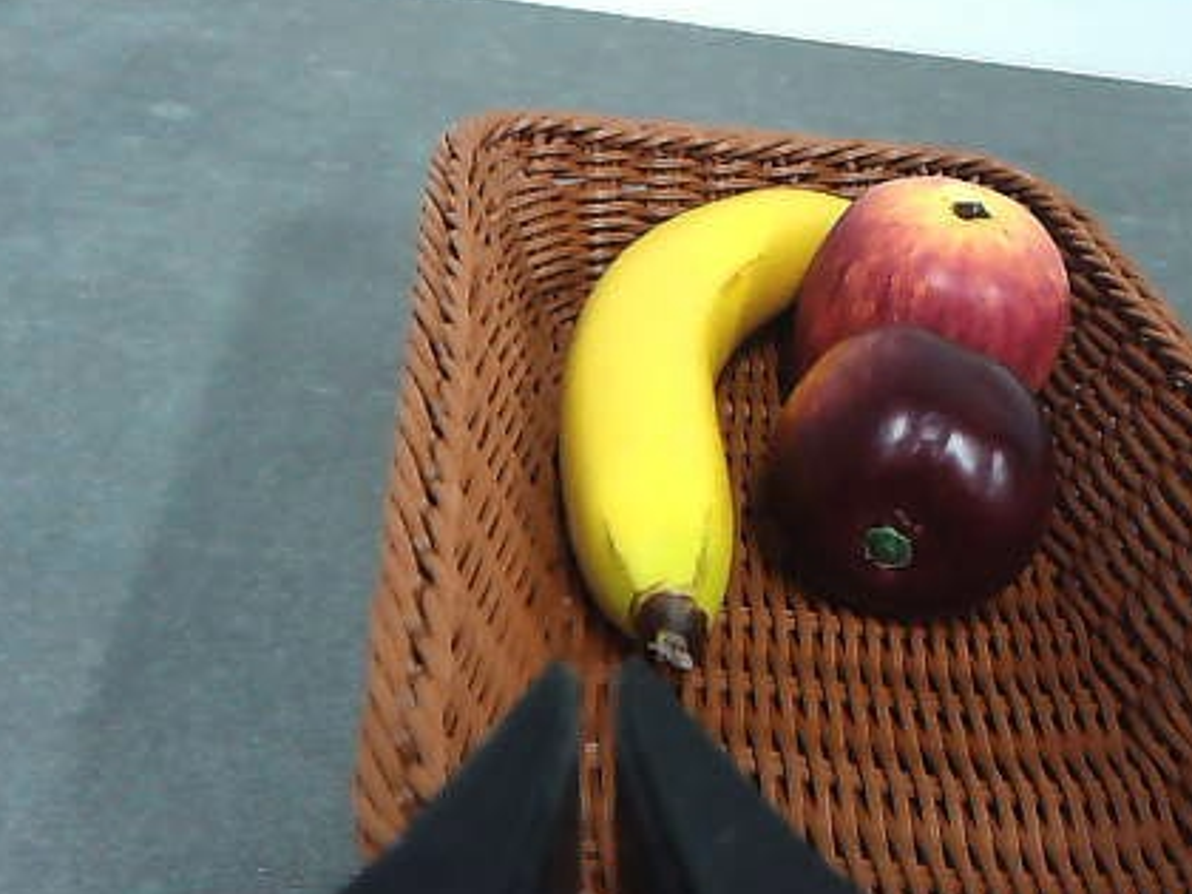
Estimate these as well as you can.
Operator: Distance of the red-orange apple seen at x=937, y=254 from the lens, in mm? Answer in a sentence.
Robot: The distance from the camera to the red-orange apple seen at x=937, y=254 is 319 millimeters.
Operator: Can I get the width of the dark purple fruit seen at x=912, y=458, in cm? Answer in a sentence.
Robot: The real-world width of the dark purple fruit seen at x=912, y=458 is close to 6.1 centimeters.
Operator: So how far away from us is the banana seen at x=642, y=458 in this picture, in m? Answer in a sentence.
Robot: From the viewpoint of this photo, the banana seen at x=642, y=458 is 0.275 meters away.
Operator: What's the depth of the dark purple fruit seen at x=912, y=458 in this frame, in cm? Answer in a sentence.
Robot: From where the picture was taken, the dark purple fruit seen at x=912, y=458 is about 27.4 centimeters away.
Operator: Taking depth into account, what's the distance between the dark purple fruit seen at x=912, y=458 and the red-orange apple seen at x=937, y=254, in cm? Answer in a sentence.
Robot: The straight-line distance between the dark purple fruit seen at x=912, y=458 and the red-orange apple seen at x=937, y=254 is 6.8 centimeters.
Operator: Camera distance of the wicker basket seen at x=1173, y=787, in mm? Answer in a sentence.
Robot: Relative to the camera, the wicker basket seen at x=1173, y=787 sits at a depth of 266 millimeters.
